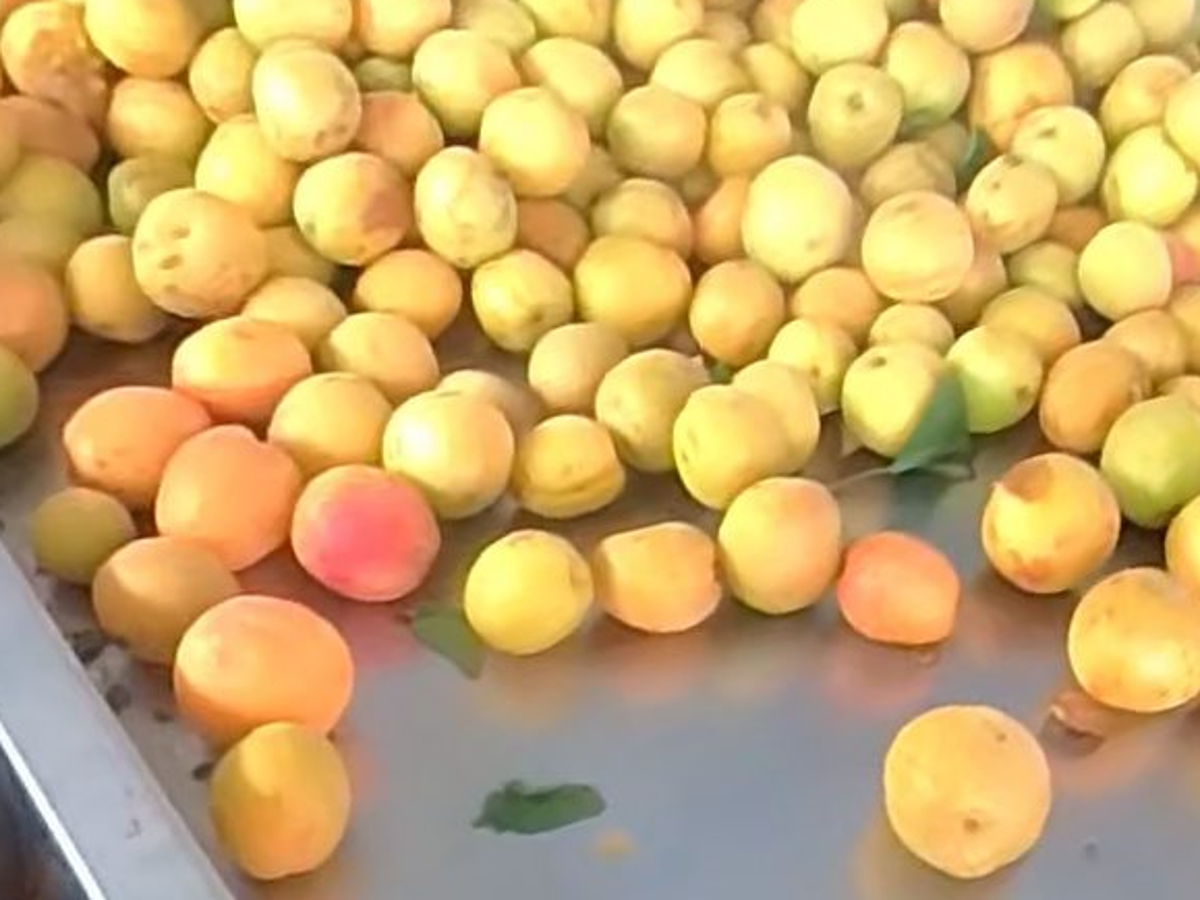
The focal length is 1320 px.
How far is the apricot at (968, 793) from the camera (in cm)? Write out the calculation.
Endpoints: (967, 705), (967, 881)
True size ≈ 5.3 cm
Size in pixels = 881 - 705 = 176 px
Distance from the camera = focal length · true size / size in pixels = 1320 · 5.3 / 176 = 39.8 cm
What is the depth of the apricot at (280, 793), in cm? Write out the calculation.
Endpoints: (280, 722), (280, 882)
True size ≈ 4.6 cm
Size in pixels = 882 - 722 = 160 px
Distance from the camera = focal length · true size / size in pixels = 1320 · 4.6 / 160 = 37.9 cm
